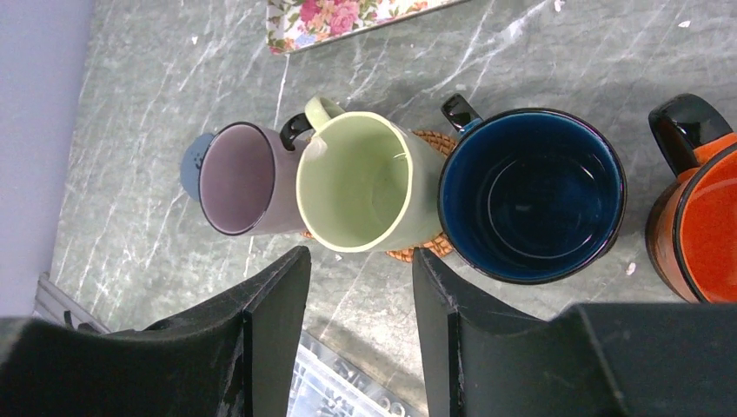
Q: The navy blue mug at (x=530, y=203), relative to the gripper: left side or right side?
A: right
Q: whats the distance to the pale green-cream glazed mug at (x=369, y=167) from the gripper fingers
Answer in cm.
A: 16.0
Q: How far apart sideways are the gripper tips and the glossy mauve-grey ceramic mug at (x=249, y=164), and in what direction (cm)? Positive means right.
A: -10.5
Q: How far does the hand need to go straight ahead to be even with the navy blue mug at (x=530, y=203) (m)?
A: 0.089
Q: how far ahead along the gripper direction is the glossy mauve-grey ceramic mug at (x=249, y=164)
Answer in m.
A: 0.158
